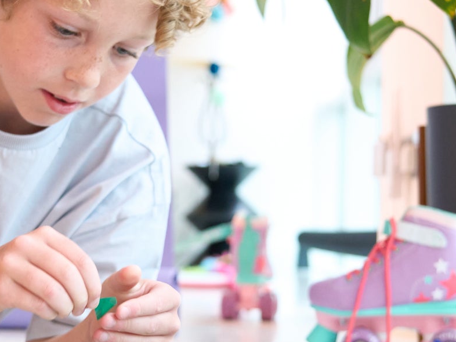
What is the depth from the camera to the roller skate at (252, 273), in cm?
186.5
